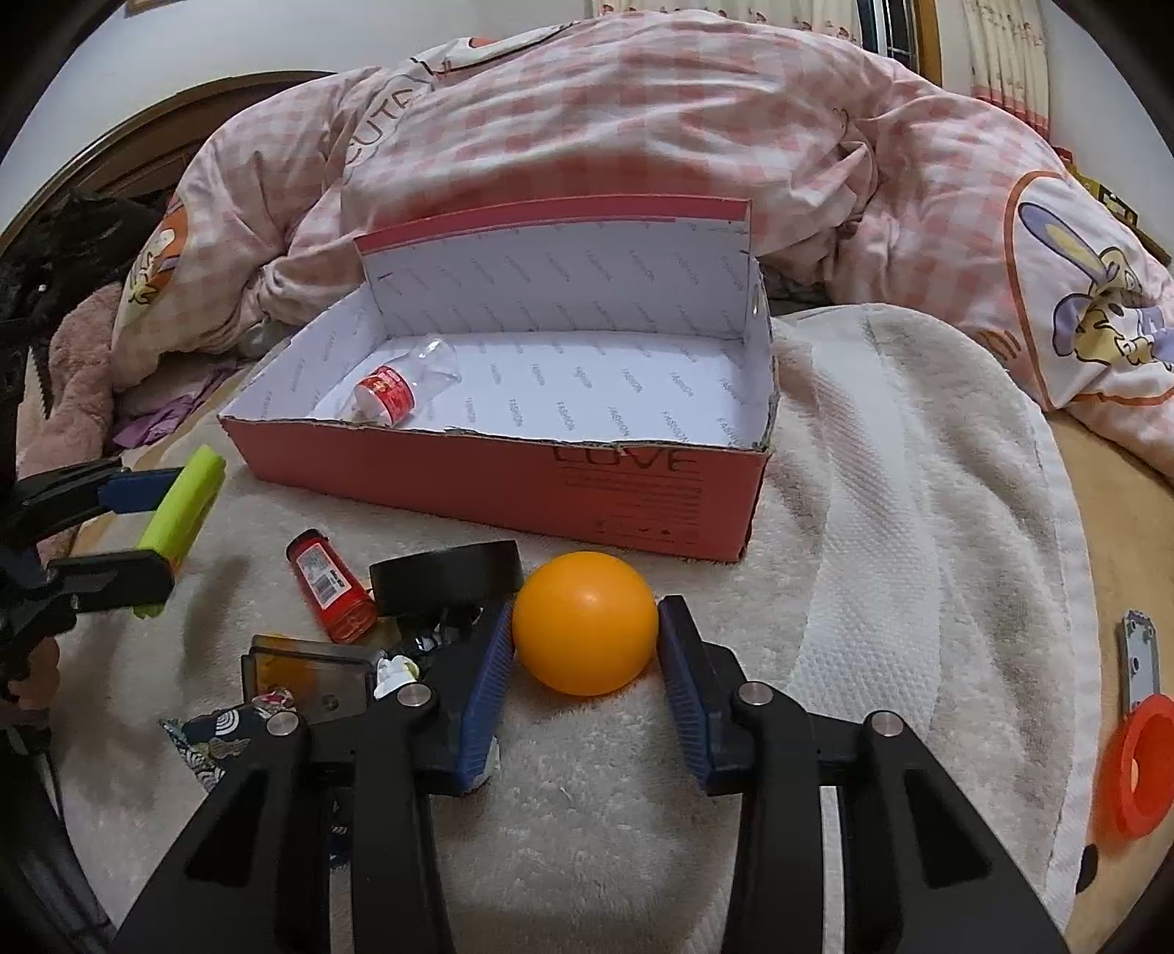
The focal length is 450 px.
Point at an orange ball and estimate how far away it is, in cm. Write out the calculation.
Position in the image: (585, 614)
Endpoints: (512, 623), (657, 623)
Size in the image = 657 - 512 = 145 px
True size: about 3.6 cm
Distance = focal length * true size / size in the image = 450 * 3.6 / 145 = 11.2 cm
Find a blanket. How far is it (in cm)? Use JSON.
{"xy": [593, 842], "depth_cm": 8.5}
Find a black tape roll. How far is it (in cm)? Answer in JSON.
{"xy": [417, 584], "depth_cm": 11.7}
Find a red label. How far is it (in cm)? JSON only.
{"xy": [385, 382], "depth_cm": 21.6}
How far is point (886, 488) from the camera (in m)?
0.154
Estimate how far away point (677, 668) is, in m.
0.094
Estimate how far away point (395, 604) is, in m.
0.116
